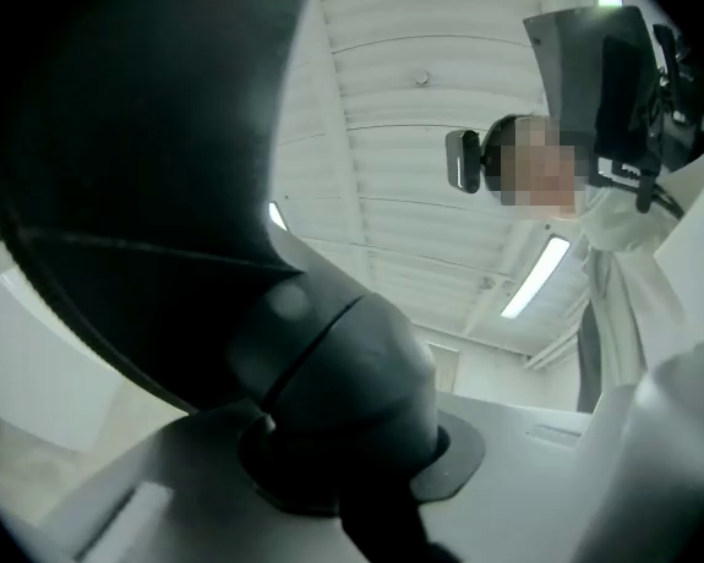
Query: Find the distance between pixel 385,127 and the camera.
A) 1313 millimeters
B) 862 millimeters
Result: A)
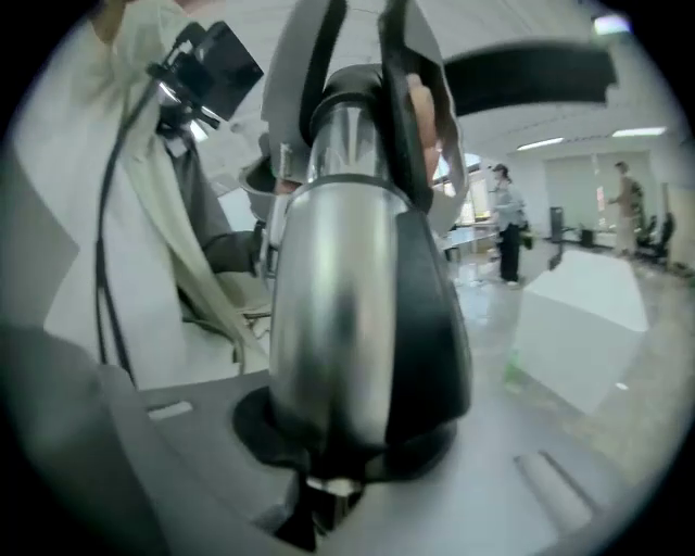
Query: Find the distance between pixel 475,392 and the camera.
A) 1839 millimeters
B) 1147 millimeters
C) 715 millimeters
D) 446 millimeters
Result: C)
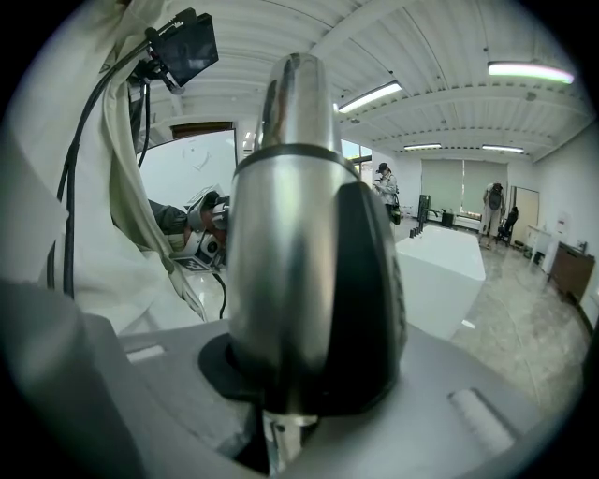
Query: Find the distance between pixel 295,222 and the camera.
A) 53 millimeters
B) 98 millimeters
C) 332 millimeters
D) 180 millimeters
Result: A)
